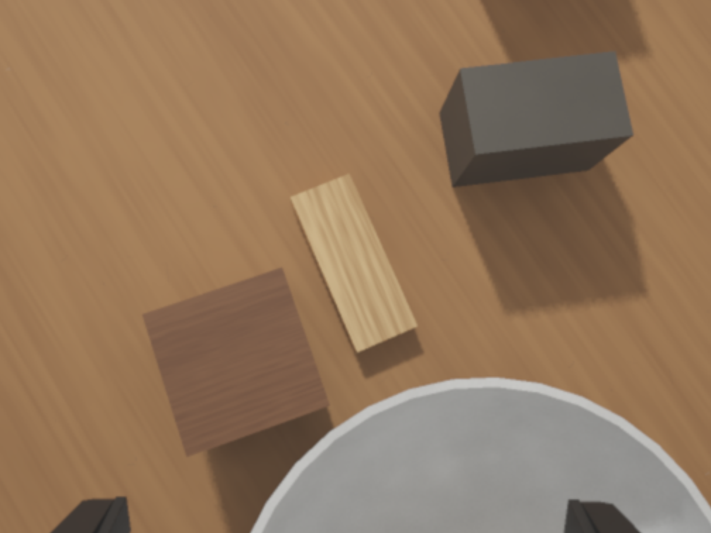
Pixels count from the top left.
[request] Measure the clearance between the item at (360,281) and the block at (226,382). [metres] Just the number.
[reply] 0.016
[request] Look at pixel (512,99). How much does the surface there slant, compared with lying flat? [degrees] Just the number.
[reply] 0
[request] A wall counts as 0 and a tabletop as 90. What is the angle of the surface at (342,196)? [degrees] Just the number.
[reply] 90
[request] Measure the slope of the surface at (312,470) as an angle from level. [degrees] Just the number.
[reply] 67
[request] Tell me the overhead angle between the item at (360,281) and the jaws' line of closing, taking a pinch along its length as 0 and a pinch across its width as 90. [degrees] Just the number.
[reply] 66
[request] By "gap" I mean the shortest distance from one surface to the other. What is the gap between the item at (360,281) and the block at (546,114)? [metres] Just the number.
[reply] 0.040
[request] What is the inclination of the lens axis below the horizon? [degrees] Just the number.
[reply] 79
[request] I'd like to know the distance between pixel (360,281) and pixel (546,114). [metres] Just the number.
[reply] 0.095
